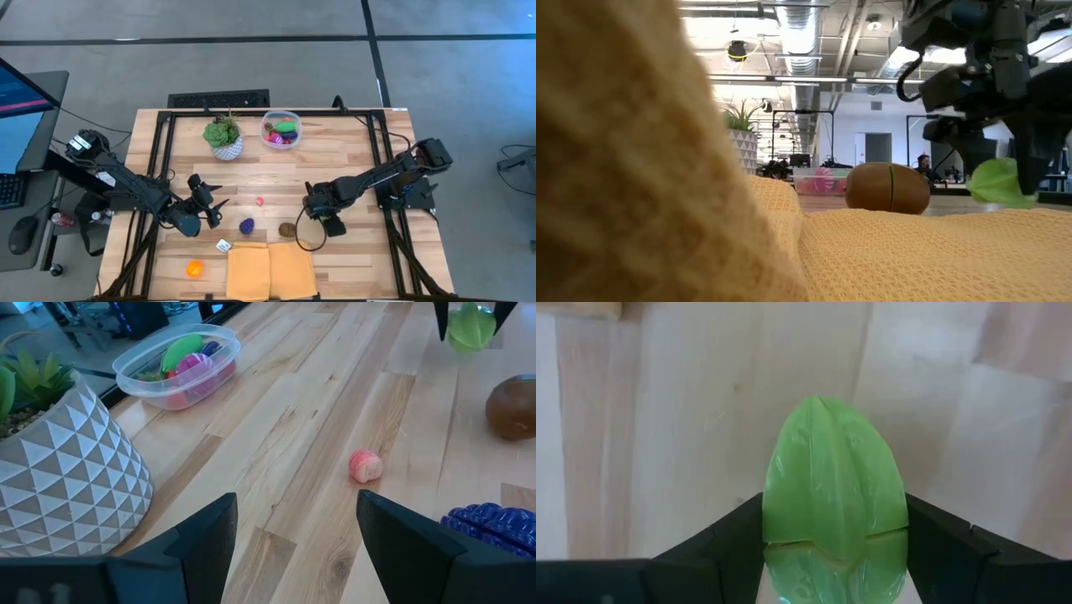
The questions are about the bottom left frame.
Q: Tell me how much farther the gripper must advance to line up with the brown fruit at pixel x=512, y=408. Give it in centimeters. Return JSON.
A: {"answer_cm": 13.0}
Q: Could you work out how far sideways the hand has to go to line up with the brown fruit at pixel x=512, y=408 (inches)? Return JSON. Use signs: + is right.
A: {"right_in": 7.6}
